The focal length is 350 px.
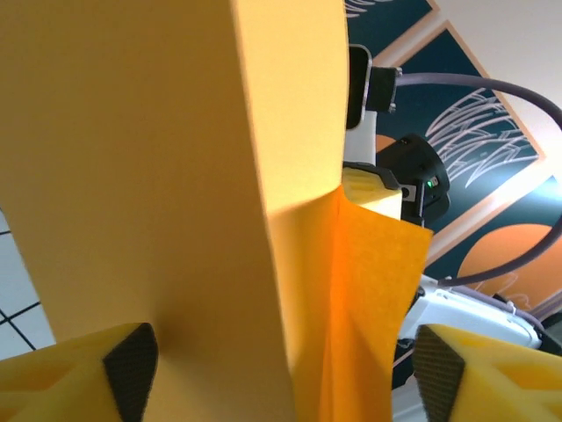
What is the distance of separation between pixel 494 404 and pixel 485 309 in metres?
0.351

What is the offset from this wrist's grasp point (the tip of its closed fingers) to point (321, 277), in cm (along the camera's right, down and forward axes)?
(1.0, -1.7, -0.2)

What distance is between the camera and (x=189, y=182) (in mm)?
79

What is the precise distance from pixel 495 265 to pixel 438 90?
1.227 feet

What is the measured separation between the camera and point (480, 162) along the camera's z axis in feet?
2.241

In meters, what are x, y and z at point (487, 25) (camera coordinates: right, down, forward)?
(0.392, -0.353, 0.647)

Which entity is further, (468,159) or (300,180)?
(468,159)

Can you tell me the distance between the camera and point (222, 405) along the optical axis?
0.099 m

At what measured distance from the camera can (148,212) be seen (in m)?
0.088

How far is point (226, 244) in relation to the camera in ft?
0.265

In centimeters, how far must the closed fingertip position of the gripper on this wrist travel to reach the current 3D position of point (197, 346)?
2.4

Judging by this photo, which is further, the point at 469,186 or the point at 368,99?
the point at 469,186

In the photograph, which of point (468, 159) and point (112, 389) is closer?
point (112, 389)

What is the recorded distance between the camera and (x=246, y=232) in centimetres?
7.7

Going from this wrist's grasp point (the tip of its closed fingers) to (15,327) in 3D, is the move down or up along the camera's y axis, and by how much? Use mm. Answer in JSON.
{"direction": "down", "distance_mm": 88}

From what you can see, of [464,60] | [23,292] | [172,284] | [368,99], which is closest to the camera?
[172,284]

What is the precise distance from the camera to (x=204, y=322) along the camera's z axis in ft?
0.300

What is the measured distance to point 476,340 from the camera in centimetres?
7.8

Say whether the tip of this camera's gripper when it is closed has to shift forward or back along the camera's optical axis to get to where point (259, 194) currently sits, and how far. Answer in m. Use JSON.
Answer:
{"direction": "back", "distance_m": 0.021}

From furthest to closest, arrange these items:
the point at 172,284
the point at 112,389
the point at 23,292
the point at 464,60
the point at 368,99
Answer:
the point at 464,60, the point at 23,292, the point at 368,99, the point at 172,284, the point at 112,389

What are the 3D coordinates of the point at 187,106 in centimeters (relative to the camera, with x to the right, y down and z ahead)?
(-1.9, -2.2, 7.3)

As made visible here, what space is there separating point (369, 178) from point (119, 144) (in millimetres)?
106

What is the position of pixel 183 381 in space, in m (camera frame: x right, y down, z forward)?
(-0.028, 0.050, 0.103)

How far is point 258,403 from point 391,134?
2.193ft

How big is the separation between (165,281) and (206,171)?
0.035 m

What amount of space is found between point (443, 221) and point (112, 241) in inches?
28.19

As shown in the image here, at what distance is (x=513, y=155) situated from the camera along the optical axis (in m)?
0.675
